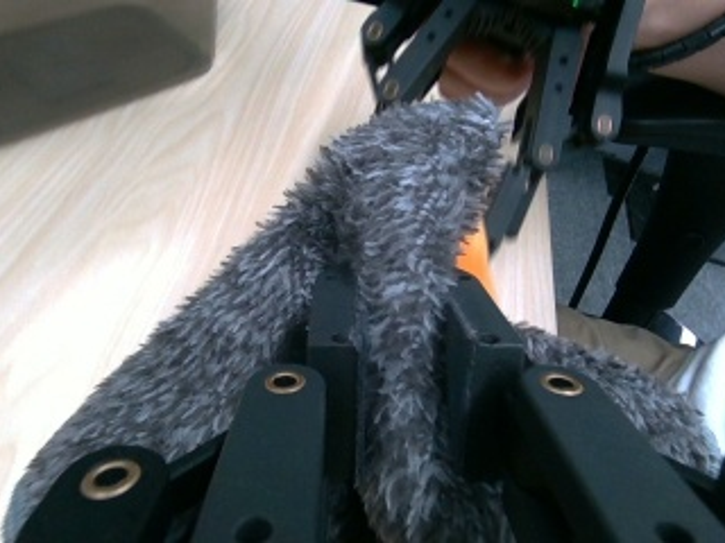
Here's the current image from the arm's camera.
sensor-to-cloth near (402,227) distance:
9 cm
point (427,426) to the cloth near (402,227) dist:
4 cm
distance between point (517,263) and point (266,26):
30 cm
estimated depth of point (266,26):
42 cm
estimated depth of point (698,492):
6 cm
